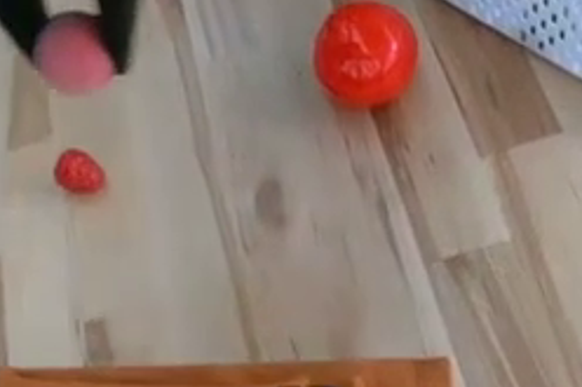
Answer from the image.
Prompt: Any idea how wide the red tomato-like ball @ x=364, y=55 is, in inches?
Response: roughly 2.1 inches

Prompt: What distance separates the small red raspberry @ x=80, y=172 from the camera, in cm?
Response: roughly 42.4 centimeters

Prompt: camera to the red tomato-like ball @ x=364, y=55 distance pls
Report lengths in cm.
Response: roughly 38.7 centimeters

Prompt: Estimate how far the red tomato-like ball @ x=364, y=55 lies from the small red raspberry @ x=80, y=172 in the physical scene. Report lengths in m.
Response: roughly 0.166 meters

